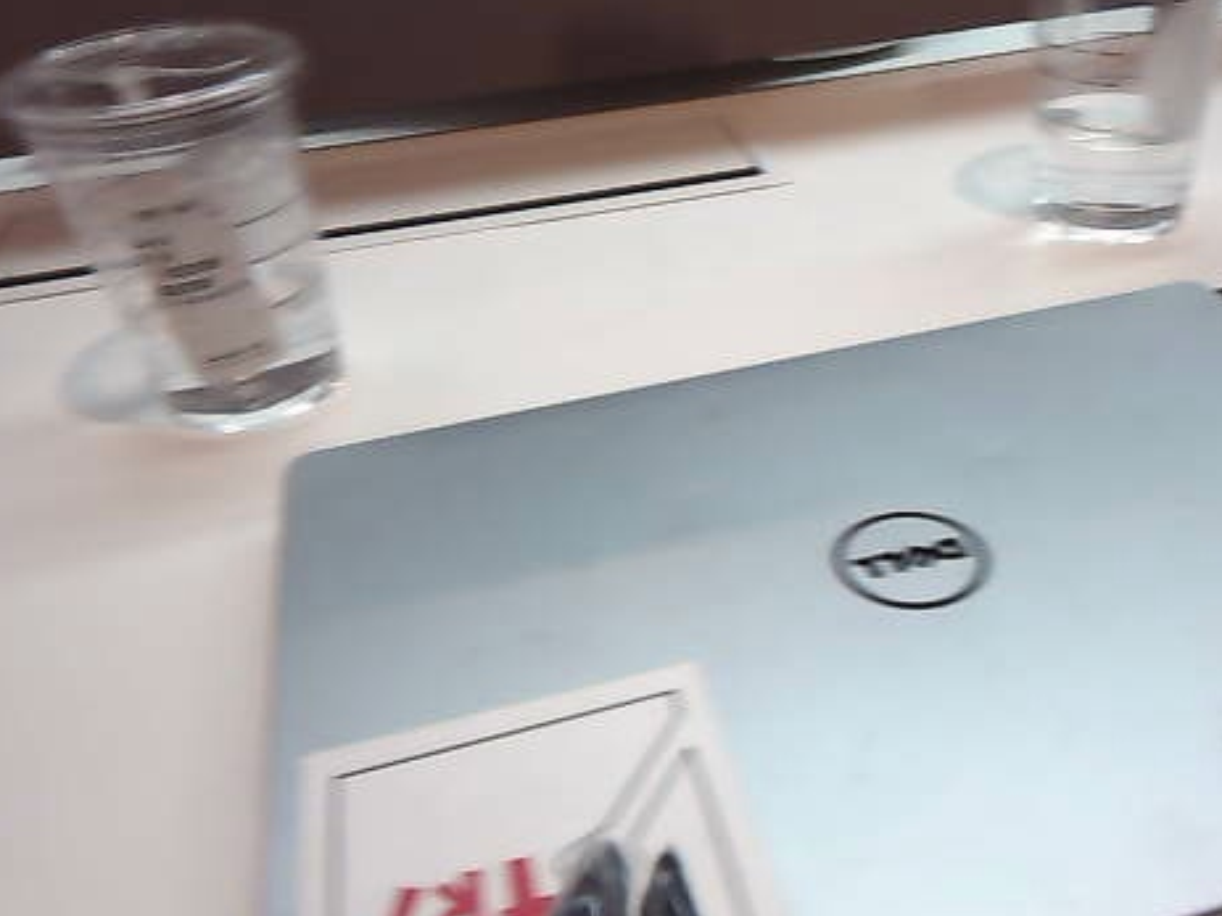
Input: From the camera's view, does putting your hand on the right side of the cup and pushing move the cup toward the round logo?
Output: No
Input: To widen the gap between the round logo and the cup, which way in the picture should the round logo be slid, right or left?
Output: Right
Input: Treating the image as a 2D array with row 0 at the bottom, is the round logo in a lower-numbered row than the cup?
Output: Yes
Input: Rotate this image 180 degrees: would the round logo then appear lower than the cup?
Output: No
